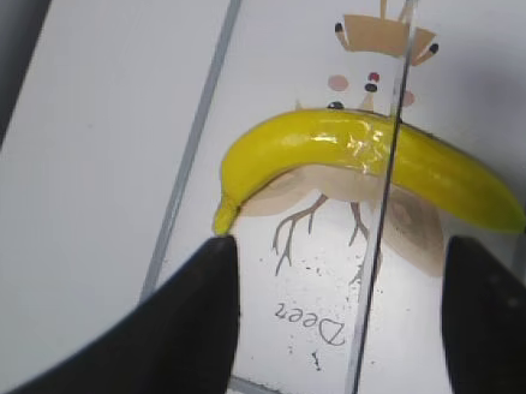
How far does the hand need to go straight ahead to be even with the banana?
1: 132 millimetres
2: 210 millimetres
2: 210 millimetres
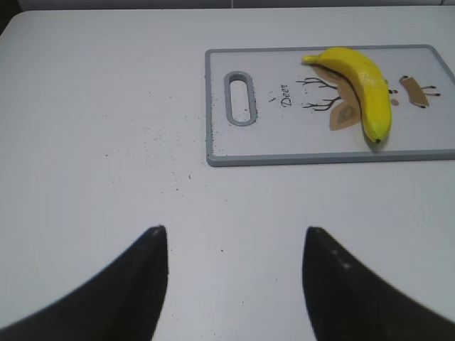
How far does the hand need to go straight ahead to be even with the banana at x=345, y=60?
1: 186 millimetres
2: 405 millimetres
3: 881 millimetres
2: 405 millimetres
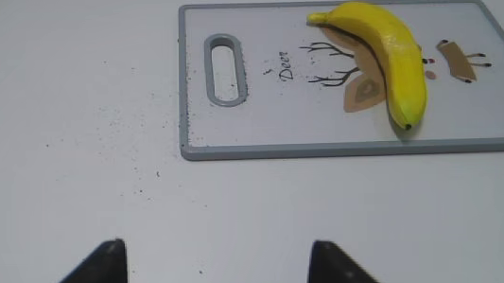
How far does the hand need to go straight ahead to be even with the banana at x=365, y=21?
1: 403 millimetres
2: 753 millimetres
1: 403 millimetres
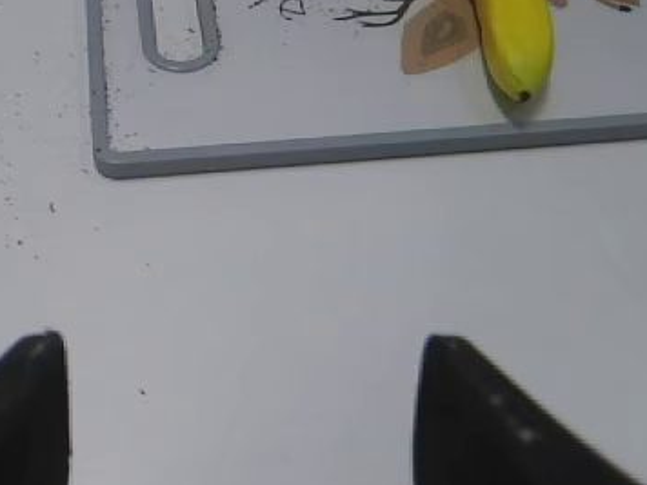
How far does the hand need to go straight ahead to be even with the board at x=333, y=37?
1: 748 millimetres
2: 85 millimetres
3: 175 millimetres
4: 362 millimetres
4: 362 millimetres
